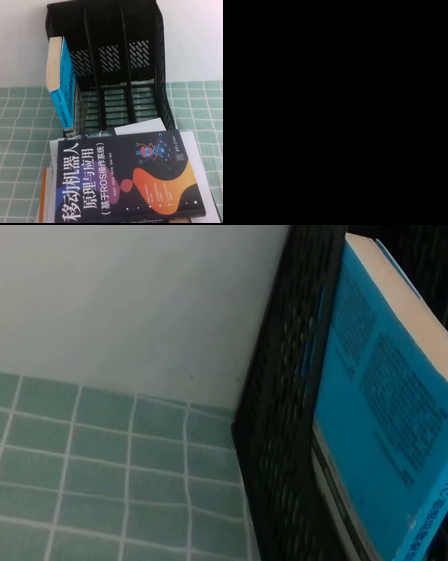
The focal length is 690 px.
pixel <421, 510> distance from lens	334 mm
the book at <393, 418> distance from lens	353 mm
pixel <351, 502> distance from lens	398 mm
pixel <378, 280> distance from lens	382 mm
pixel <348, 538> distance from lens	401 mm
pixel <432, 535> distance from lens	351 mm
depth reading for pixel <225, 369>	625 mm
